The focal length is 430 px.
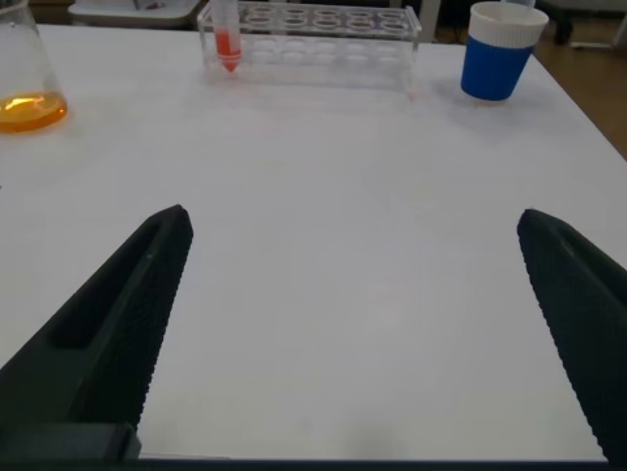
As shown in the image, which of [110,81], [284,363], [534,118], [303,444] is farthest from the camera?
[110,81]

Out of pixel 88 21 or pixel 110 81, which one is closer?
pixel 110 81

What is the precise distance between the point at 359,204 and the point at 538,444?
0.208 metres

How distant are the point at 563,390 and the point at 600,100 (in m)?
2.463

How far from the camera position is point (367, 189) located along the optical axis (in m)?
0.368

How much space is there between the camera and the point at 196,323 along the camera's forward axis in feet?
0.869

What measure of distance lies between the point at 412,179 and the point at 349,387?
0.208 meters

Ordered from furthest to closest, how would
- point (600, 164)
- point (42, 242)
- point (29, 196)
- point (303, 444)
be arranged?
point (600, 164)
point (29, 196)
point (42, 242)
point (303, 444)

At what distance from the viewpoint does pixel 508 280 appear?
297 mm

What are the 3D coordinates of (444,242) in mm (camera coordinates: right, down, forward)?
(101, 6, 323)

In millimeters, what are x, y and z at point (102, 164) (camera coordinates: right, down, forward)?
(-190, -64, 386)

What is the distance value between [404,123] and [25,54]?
364mm

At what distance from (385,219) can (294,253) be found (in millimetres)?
82

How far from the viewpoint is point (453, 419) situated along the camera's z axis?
225 millimetres

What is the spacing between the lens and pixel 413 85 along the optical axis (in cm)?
51.7

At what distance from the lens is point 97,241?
31.5cm

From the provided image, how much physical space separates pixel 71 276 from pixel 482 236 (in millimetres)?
301

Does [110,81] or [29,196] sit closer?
[29,196]

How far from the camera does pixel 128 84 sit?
0.503 m

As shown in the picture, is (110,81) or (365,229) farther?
(110,81)

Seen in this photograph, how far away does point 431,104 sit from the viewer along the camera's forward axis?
484mm

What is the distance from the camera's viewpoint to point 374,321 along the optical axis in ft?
0.884

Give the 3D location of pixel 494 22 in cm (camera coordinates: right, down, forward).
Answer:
(18.4, -21.5, 42.4)
